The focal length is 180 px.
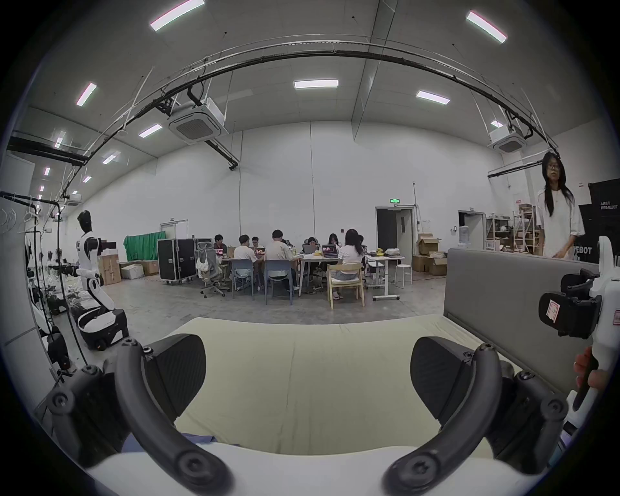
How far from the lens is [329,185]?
5738 mm

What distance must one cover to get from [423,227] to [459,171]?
124.57 inches

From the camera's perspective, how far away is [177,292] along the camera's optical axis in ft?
11.670

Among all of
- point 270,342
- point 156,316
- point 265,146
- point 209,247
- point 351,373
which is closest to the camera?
point 351,373

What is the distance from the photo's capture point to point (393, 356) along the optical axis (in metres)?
0.755

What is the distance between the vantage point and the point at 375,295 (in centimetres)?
327.4

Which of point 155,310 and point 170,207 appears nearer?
point 155,310

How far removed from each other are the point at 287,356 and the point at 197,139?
4.078m

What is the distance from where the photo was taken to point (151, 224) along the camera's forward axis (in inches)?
236.39

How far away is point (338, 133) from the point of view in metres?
5.603

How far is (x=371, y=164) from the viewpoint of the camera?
221.53 inches

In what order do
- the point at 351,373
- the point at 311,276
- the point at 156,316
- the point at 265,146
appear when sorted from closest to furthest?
1. the point at 351,373
2. the point at 156,316
3. the point at 311,276
4. the point at 265,146

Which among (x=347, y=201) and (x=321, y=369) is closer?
(x=321, y=369)

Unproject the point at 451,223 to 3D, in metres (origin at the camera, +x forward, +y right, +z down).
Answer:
(5.629, 5.402, -0.980)

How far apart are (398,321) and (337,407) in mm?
824

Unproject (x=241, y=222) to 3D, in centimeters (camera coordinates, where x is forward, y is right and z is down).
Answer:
(591.6, -231.9, -89.2)

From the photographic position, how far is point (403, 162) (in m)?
5.555

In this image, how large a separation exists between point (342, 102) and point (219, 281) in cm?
617.0

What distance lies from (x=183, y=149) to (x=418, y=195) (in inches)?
371.53

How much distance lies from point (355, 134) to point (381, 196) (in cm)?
226.5

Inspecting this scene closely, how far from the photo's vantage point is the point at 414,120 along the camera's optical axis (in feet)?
16.092

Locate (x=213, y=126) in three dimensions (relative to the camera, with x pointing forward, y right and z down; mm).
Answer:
(2583, -1765, -2249)

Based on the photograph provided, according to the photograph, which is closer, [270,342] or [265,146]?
[270,342]
